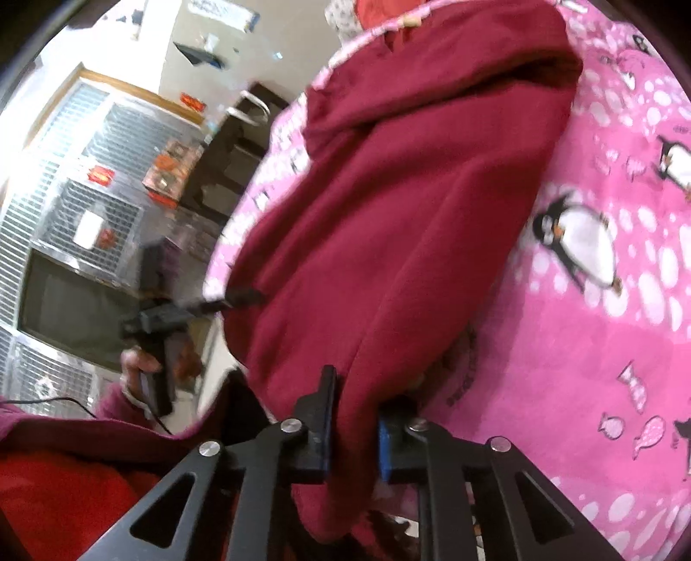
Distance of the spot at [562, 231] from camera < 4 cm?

Nope

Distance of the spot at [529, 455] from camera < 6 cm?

Nope

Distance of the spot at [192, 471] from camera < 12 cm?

Yep

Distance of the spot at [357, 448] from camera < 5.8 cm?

Nope

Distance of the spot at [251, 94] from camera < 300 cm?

Yep

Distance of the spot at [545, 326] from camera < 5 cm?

Nope

